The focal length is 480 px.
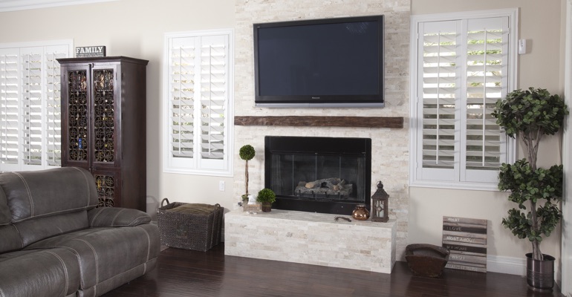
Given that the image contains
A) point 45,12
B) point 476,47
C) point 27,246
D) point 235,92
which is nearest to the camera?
point 27,246

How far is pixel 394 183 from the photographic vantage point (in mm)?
4836

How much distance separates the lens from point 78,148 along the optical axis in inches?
225

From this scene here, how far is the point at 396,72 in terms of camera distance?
4.79 m

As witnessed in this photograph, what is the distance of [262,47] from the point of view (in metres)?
5.07

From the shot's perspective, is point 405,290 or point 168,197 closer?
point 405,290

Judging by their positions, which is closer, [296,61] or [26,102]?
[296,61]

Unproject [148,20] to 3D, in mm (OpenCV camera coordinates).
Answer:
(-1681, -1563, 5844)

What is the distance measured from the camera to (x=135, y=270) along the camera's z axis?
4.02 m

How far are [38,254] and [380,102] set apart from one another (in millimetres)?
3203

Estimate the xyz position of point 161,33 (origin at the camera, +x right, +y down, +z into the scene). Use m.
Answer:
(-1.50, -1.38, 5.78)

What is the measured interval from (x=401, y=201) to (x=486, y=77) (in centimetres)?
144

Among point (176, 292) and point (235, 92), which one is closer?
point (176, 292)

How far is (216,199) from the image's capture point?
18.4ft

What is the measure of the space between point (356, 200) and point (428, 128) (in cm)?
103

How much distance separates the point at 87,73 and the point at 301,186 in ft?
9.31

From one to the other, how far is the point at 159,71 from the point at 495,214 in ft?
13.3

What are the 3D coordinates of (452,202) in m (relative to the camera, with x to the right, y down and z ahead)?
(1.61, 0.52, 4.66)

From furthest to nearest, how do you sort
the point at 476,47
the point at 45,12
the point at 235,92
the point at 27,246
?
the point at 45,12 > the point at 235,92 > the point at 476,47 > the point at 27,246

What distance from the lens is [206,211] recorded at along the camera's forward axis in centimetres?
523

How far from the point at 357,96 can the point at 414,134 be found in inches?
26.6

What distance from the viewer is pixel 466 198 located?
461 cm

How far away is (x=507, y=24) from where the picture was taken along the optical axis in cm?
443
